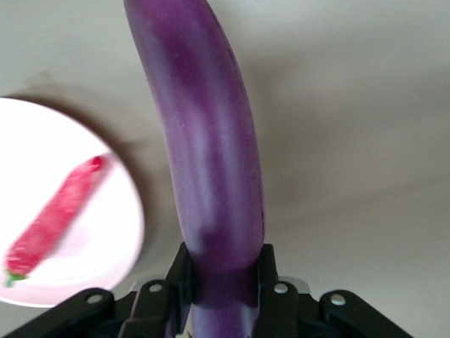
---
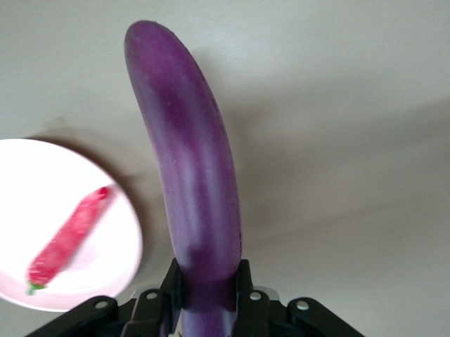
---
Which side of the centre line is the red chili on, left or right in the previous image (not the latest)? left
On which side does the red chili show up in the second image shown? left
